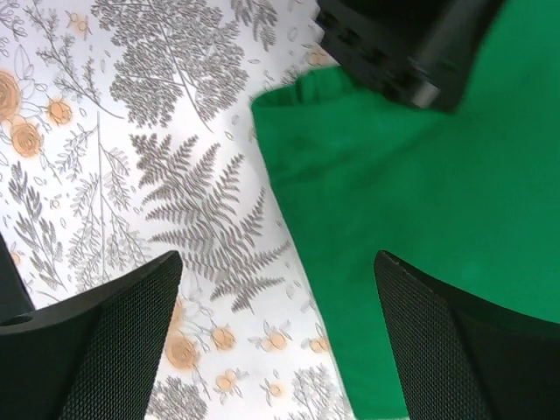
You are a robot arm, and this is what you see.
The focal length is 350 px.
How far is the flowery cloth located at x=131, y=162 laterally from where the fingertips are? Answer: Left 4.5 inches
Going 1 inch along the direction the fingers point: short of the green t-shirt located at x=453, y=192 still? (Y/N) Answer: Y
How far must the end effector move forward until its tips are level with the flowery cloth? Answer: 4.7 inches
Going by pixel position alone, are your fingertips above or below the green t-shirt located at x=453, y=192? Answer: Below
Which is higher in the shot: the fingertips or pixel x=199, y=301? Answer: The fingertips
